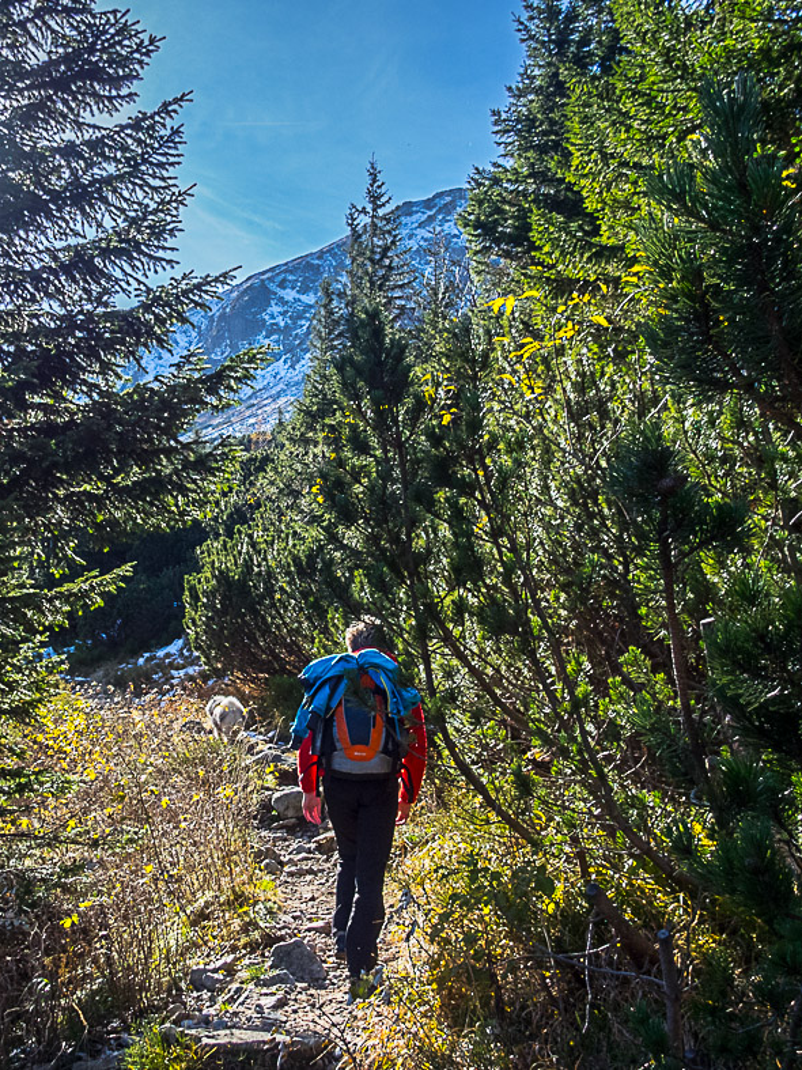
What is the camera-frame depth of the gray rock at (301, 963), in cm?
382.3
